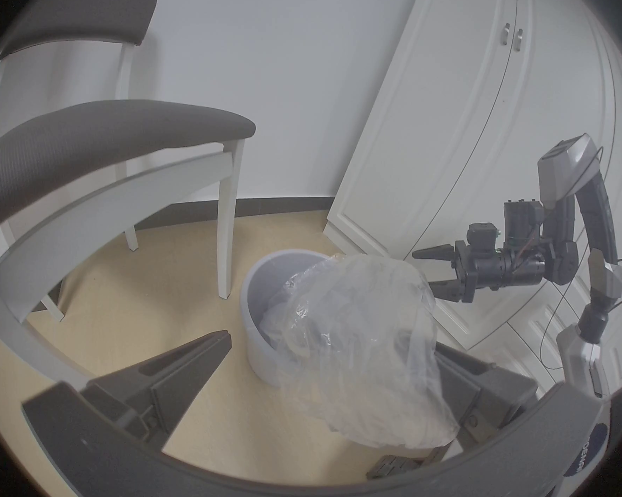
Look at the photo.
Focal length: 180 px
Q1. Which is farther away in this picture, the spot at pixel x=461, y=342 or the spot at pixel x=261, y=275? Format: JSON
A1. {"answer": "spot at pixel x=461, y=342"}

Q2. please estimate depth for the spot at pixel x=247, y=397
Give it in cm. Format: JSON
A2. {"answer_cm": 30.5}

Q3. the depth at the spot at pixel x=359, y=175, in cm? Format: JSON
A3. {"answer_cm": 68.0}

